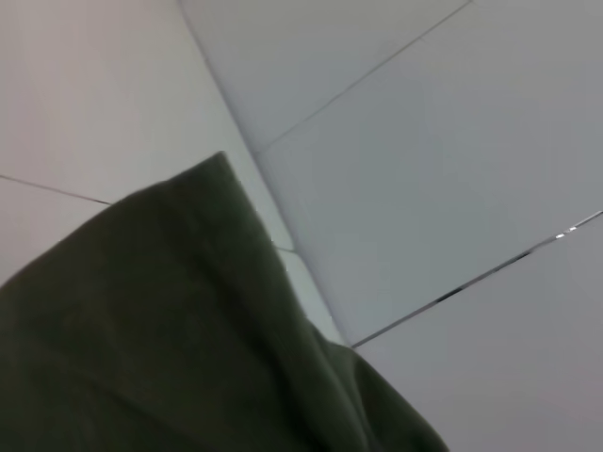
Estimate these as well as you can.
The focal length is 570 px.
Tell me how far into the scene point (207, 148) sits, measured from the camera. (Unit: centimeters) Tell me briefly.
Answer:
Around 84.5 centimetres.
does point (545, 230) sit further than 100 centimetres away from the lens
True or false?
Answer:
False.
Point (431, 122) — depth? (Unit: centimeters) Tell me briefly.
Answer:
About 88.3 centimetres from the camera.
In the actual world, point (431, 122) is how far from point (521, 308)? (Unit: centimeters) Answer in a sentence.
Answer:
It comes to 30.4 centimetres.
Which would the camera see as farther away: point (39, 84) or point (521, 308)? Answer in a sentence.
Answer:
Point (521, 308) is deeper.
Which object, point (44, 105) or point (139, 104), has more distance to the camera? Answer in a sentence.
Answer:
Point (139, 104) is deeper.
